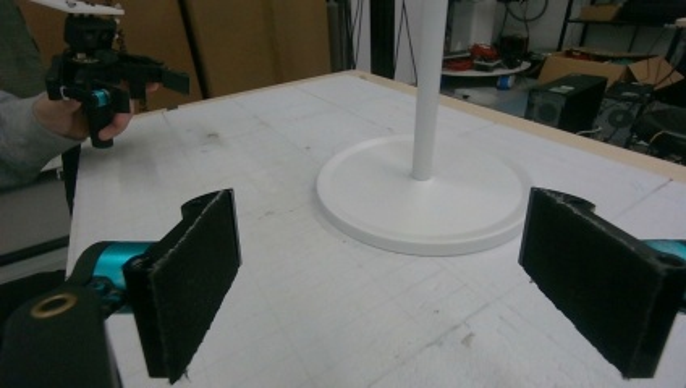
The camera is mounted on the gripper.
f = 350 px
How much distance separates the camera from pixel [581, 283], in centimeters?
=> About 8 centimeters.
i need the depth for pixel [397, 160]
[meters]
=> The depth is 0.38 meters.
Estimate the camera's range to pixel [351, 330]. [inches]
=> 8 inches.
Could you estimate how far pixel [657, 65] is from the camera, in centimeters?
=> Roughly 200 centimeters.
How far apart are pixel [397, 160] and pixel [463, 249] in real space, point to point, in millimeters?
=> Best guess: 142 millimeters.
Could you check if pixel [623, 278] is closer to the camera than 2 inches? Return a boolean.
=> False
